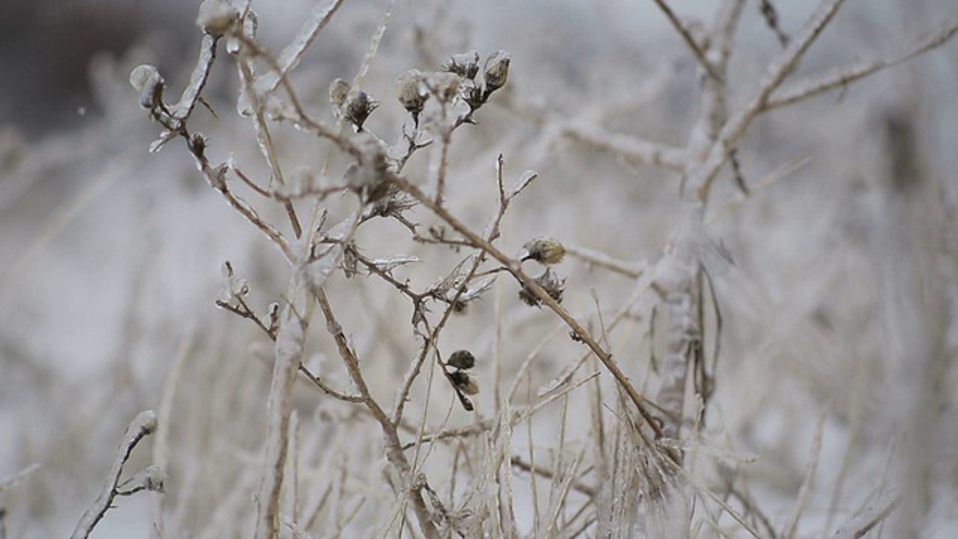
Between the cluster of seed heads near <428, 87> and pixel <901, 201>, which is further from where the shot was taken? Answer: pixel <901, 201>
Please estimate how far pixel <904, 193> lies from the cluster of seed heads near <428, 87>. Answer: 23 centimetres
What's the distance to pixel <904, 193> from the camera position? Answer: 53 centimetres
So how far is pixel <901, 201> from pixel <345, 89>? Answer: 24 centimetres
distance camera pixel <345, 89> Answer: 49 centimetres
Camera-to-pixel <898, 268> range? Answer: 54 centimetres
